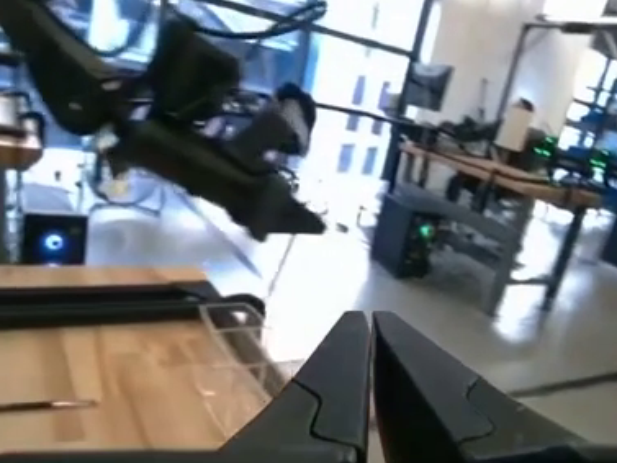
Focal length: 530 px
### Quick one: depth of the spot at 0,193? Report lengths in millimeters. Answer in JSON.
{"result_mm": 1510}

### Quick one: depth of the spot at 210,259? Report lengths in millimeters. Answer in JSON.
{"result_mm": 3058}

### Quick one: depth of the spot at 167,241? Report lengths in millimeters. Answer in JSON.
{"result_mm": 3225}

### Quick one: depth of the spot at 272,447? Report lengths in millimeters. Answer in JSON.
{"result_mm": 57}

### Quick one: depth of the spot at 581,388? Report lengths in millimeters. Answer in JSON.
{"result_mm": 2494}

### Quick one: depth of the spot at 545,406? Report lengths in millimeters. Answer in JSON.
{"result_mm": 2258}

